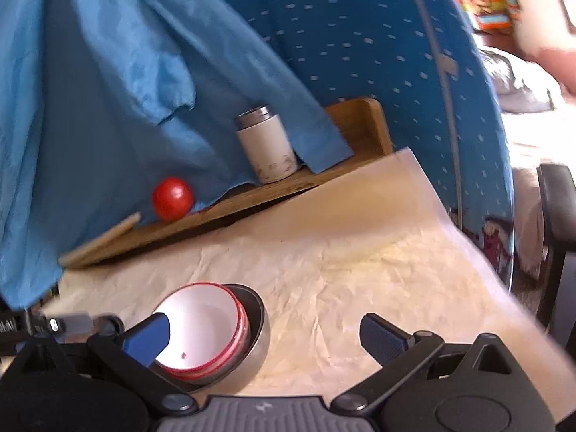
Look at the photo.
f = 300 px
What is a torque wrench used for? It tightens bolts or nuts to a chosen torque.
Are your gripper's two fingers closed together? No, they are apart.
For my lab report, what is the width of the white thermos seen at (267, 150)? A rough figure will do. Roughly 0.07 metres
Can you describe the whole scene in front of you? A pale, slightly wrinkled covering lies across the work surface, with a red-rimmed white bowl sitting inside a metal one near the left finger of the gripper. Further back, a wooden ledge holds a shiny red round object and a pale container with a metallic lid. Blue fabric hangs behind it, and a brighter part of the room is visible on the right.
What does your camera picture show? It shows a gripper above a pale covered surface with nested bowls, and behind them a wooden ledge holding a red round object and a light-coloured container in front of blue fabric.
